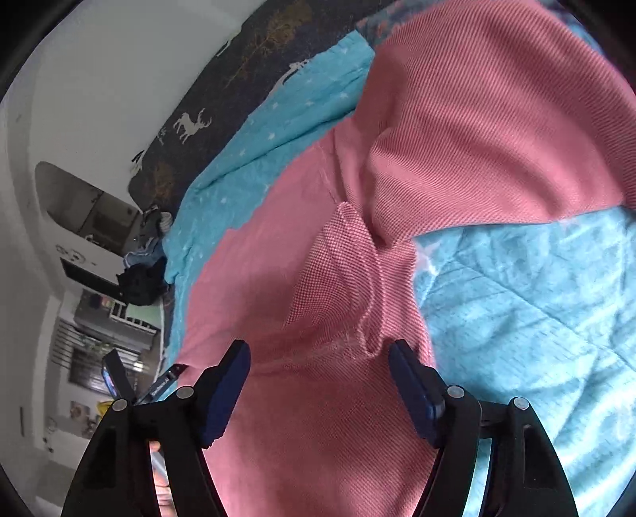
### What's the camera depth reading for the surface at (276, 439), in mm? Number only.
141

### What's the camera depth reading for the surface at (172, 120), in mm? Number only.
814

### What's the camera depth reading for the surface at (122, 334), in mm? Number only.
2902

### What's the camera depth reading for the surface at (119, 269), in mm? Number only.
2388

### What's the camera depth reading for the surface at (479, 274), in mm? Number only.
100

